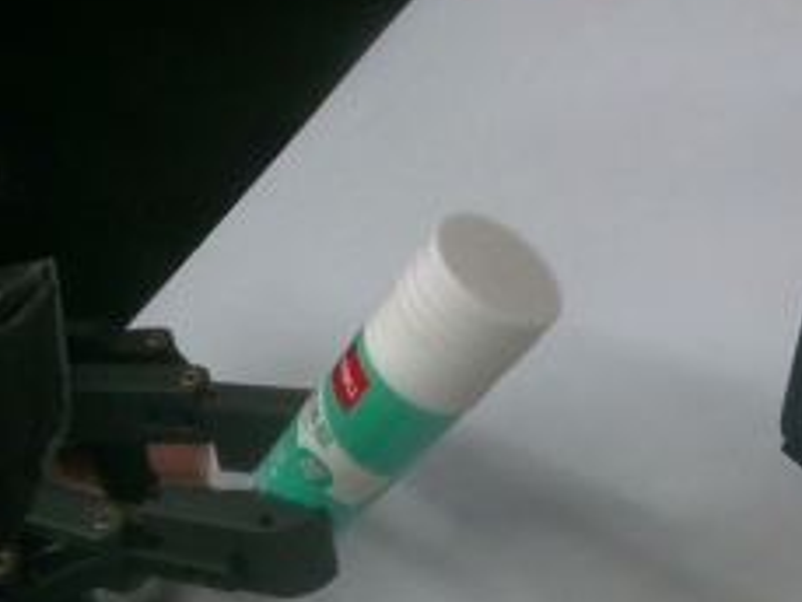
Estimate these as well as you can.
the glue stick - width - 22 mm
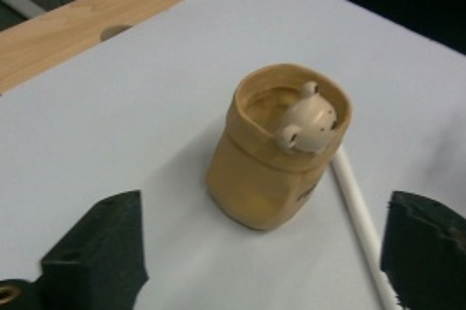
the tan pot - width - 63 mm
